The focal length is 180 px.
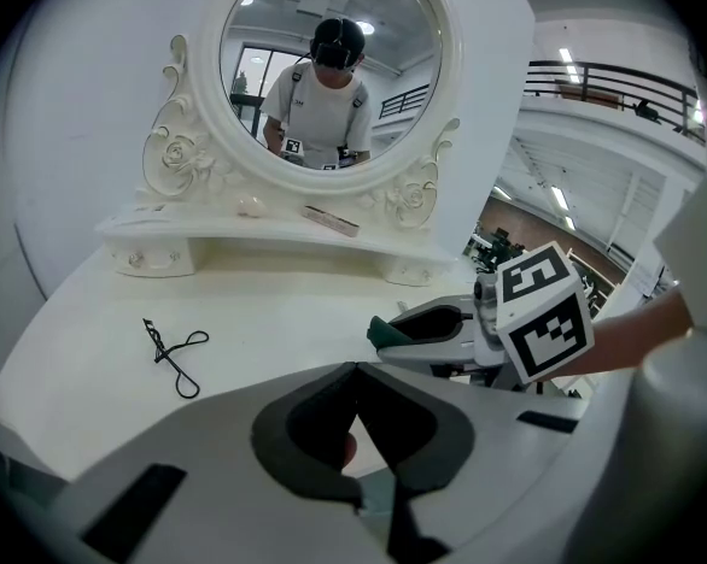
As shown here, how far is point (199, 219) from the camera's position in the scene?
227mm

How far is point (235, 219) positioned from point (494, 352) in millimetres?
369

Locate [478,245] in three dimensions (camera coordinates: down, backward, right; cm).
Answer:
(-95.3, -420.0, 329.8)

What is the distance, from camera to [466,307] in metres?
0.18

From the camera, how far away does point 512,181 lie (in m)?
3.04

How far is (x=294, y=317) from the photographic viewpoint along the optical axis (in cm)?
25.5

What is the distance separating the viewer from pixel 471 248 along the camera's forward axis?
4.46 meters

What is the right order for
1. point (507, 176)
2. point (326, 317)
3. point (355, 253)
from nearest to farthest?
point (326, 317)
point (355, 253)
point (507, 176)

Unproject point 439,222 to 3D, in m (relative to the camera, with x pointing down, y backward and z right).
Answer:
(-0.191, -0.534, 0.277)

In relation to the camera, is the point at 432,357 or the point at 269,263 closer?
the point at 432,357

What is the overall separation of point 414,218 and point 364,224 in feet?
0.46

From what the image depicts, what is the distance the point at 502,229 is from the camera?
380.0 cm

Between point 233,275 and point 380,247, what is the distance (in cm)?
27.1

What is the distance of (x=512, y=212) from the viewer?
353.4 centimetres

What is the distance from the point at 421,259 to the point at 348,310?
0.20 meters

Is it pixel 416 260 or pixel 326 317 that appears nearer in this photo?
pixel 326 317

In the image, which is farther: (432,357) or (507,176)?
(507,176)

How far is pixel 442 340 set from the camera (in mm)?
154

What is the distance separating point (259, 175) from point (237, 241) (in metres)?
0.15

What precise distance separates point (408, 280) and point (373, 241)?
0.14m

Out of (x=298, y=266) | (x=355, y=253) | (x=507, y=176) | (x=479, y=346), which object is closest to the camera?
(x=479, y=346)

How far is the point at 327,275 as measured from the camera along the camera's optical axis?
371mm

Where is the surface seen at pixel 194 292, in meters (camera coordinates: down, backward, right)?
(0.018, -0.227, -0.242)
